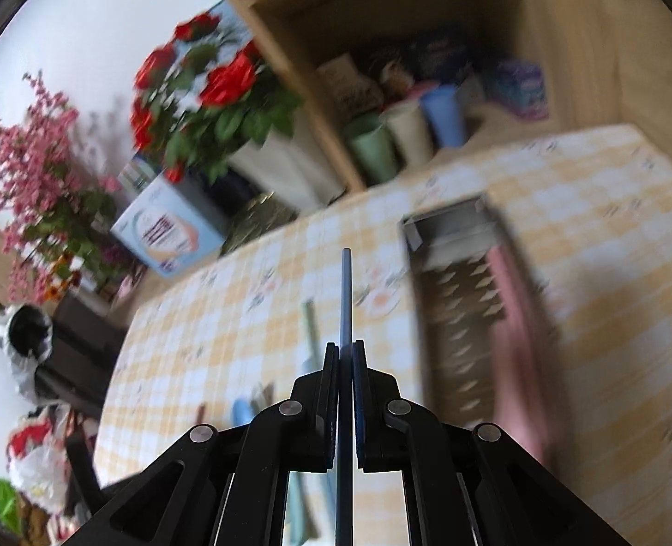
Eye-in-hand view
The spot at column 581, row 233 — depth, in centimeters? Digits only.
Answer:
21.1
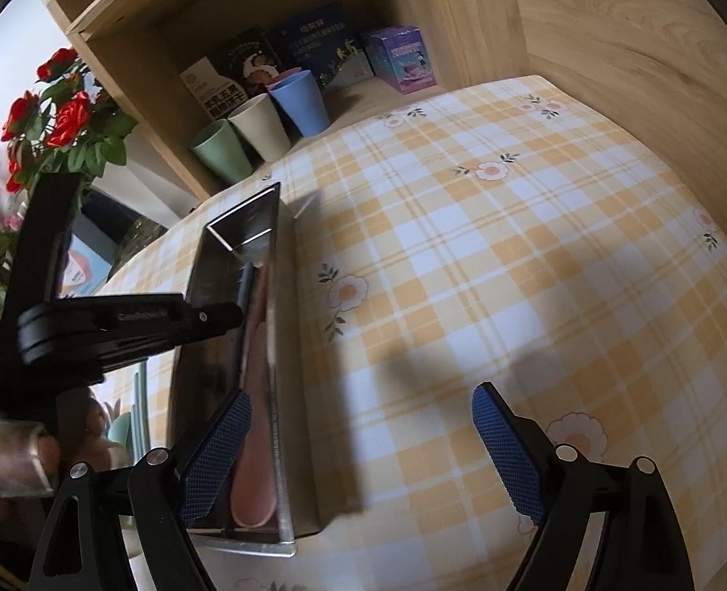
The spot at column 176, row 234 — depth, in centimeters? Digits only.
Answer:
40.4
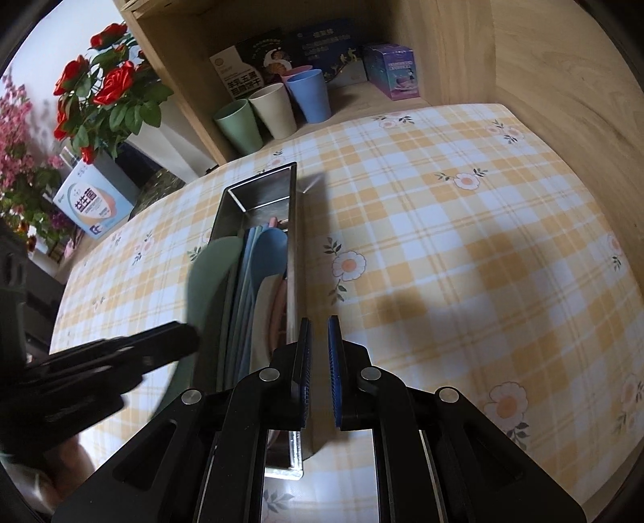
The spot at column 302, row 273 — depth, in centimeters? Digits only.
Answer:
21.0
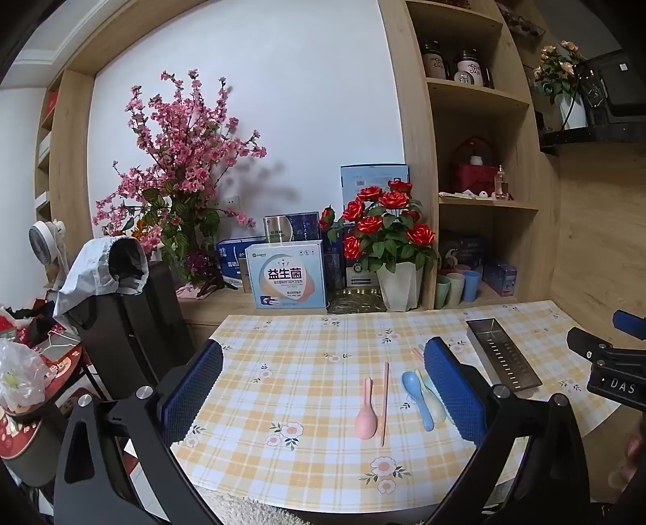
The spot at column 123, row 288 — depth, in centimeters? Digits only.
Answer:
56.3
